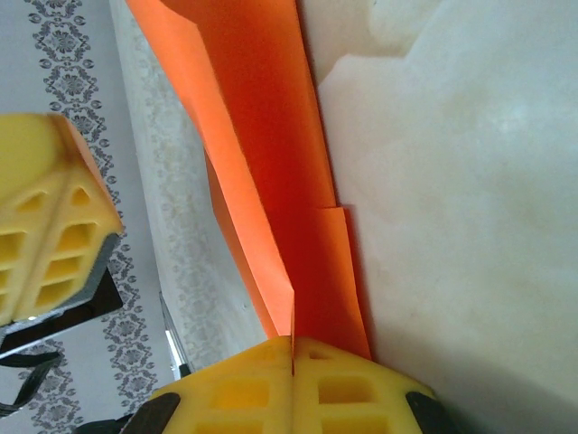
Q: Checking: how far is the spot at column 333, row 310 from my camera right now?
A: around 0.09 m
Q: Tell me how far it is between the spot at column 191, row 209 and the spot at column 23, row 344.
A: around 0.13 m
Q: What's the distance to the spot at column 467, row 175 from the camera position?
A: around 0.05 m
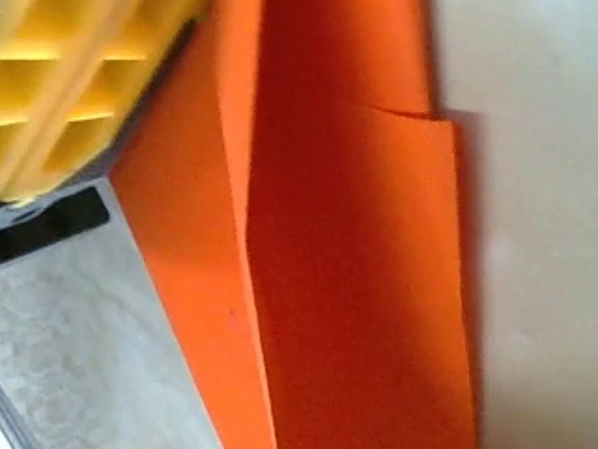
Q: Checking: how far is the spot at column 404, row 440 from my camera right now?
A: around 0.09 m
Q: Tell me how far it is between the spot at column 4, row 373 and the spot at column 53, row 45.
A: around 0.39 m
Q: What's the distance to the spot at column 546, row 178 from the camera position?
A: around 0.07 m
